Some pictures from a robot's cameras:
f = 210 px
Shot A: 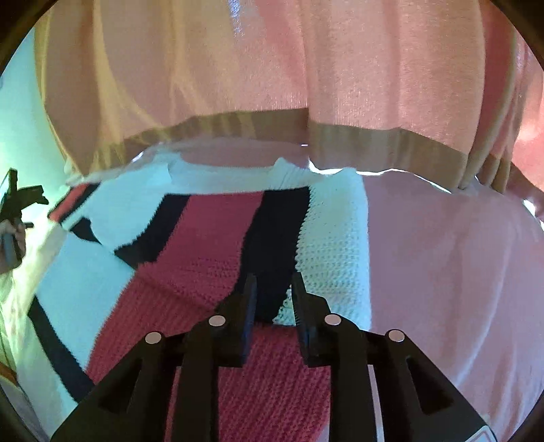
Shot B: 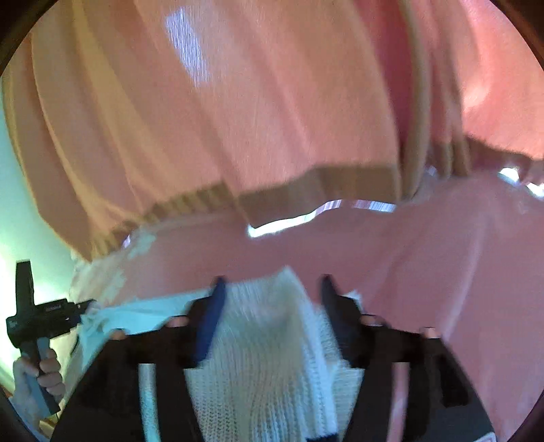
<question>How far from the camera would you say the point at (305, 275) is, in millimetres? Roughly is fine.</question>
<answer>249</answer>
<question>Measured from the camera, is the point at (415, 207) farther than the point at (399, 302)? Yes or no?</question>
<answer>yes</answer>
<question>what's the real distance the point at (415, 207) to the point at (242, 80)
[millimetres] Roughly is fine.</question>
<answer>284</answer>
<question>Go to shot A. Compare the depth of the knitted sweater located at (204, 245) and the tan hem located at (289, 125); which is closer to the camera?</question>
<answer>knitted sweater</answer>
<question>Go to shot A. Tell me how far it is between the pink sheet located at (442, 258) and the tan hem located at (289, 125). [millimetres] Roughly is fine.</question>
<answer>299</answer>
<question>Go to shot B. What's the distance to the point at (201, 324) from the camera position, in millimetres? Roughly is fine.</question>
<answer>77</answer>
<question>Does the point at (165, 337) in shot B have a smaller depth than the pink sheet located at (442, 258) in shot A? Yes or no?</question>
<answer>yes</answer>
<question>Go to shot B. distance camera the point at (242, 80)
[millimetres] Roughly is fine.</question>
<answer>191</answer>
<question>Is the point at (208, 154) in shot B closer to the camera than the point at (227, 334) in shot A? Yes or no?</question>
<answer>no</answer>
